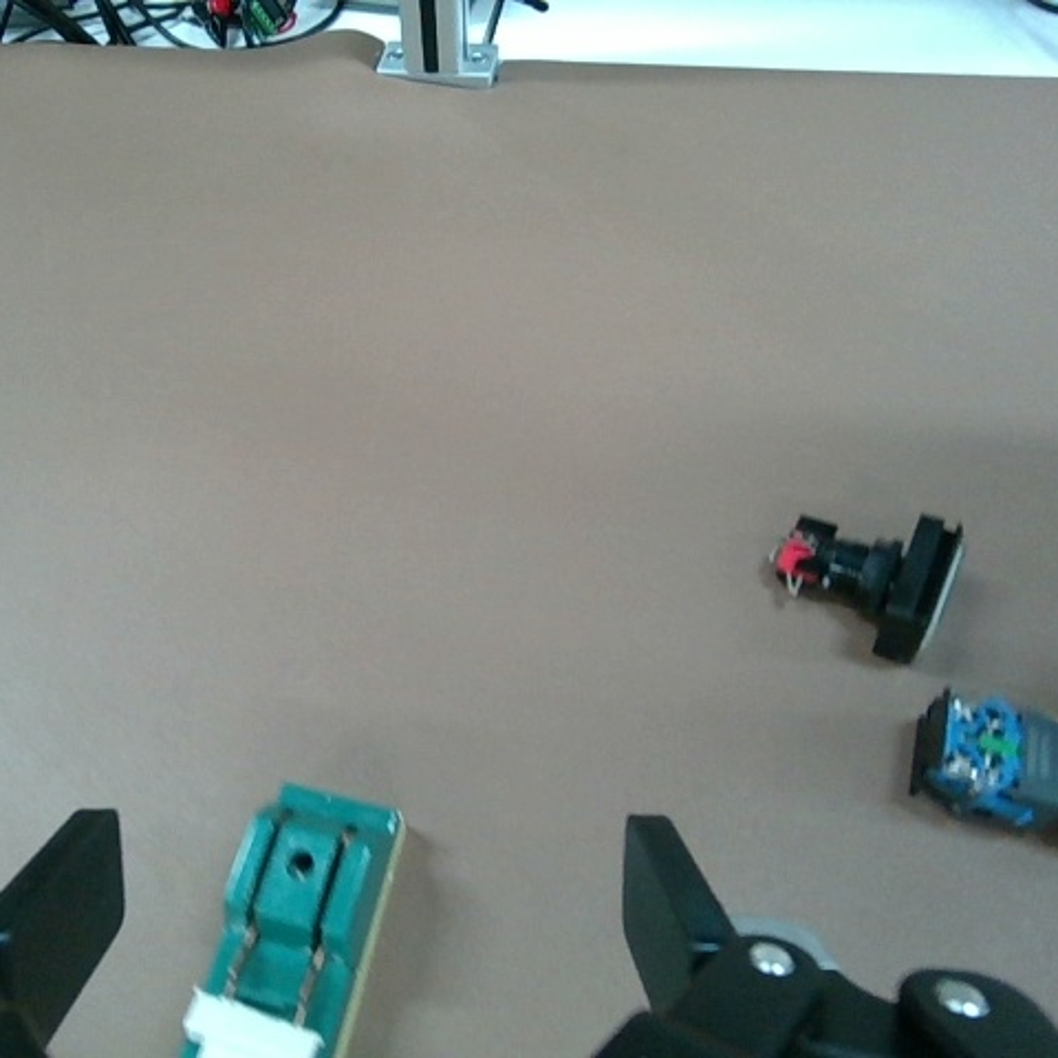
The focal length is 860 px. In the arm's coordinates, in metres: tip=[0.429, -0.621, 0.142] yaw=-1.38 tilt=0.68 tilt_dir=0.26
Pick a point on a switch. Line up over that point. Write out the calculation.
Switch: at (305, 915)
Where the gripper would land: (425, 966)
Gap right in the image ≈ -0.033 m
Gap up in the image ≈ 0.009 m
Image right, in the arm's axes = (cos(yaw), sin(yaw)) = (cos(-1.38), sin(-1.38)) = (0.190, -0.982)
Image up, in the arm's axes = (-sin(yaw), cos(yaw)) = (0.982, 0.190)
Move = gap right * image right + gap up * image up = -0.033 * (0.190, -0.982) + 0.009 * (0.982, 0.190) = (0.003, 0.034) m
Target = tip + move = (0.429, -0.621) + (0.003, 0.034) = (0.432, -0.587) m
Distance to move = sqrt(0.003^2 + 0.034^2) = 0.034 m
Lined up before moving (within 0.02 m)? 0.034 >= 0.02, so no
